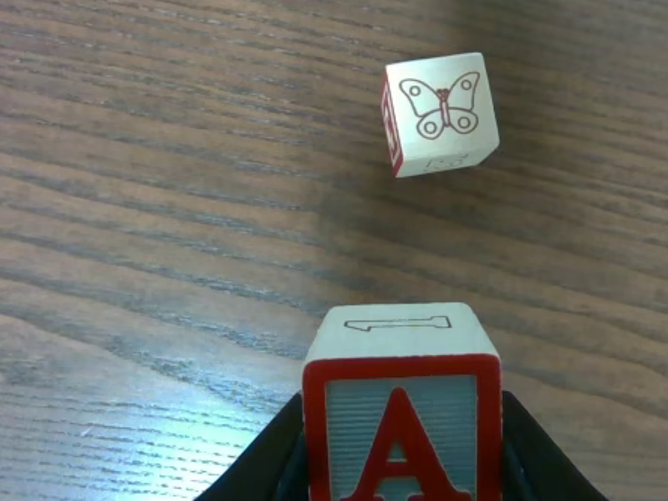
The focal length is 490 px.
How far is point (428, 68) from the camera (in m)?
0.15
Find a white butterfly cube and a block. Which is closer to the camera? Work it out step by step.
White butterfly cube: at (435, 103), depth ≈ 14.6 cm
Block: at (402, 363), depth ≈ 7.3 cm
Comparison: 7.3 < 14.6
Answer: block
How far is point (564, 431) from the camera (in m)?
0.18
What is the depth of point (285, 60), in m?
0.17
